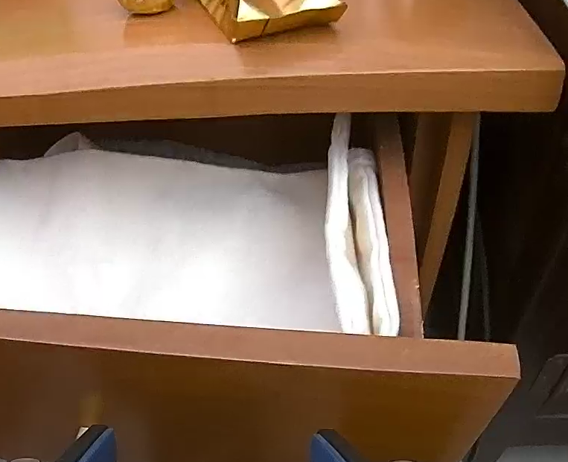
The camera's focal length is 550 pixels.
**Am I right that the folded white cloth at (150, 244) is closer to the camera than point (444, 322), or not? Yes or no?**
yes

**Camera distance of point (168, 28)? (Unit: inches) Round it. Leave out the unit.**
11

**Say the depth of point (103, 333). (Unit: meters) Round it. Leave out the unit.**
0.19

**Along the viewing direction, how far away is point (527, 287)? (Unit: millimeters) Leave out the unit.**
363

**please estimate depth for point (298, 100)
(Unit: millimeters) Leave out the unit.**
267

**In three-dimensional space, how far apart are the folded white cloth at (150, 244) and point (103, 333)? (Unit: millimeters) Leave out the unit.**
178

